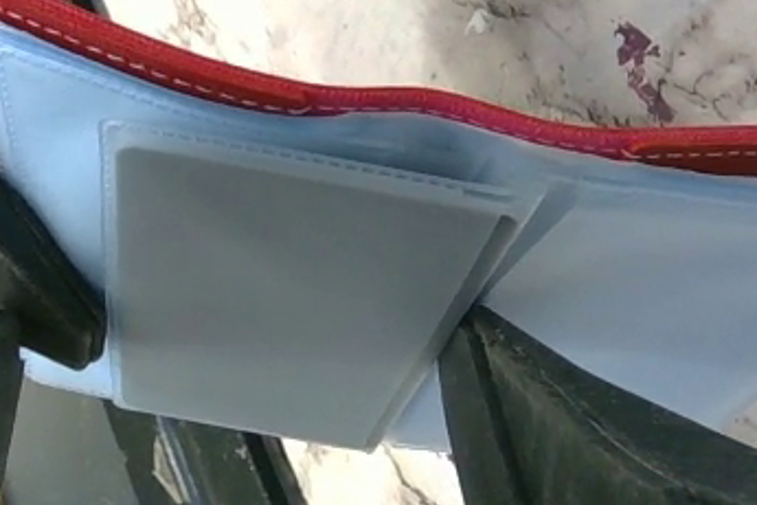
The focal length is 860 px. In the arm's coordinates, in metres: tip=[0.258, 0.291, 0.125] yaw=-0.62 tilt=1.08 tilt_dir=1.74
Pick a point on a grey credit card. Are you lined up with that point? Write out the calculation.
Grey credit card: pixel (295, 273)
Where the gripper would land, going straight down: (234, 325)
Offset right in the picture: about 0.018 m
Offset up in the picture: about 0.013 m
Picture right, in the arm's axes = (cos(yaw), sin(yaw)) = (cos(-0.62), sin(-0.62)) = (0.814, -0.581)
Picture up, in the arm's axes = (-sin(yaw), cos(yaw)) = (0.581, 0.814)
Move = offset right * picture right + offset up * picture up = 0.018 * (0.814, -0.581) + 0.013 * (0.581, 0.814) = (0.022, 0.000) m
New position = tip + move = (0.258, 0.291) + (0.022, 0.000) = (0.280, 0.291) m
Length of the move = sqrt(0.022^2 + 0.000^2) = 0.022 m
Lined up (within 0.02 m)? 0.022 >= 0.02, so no
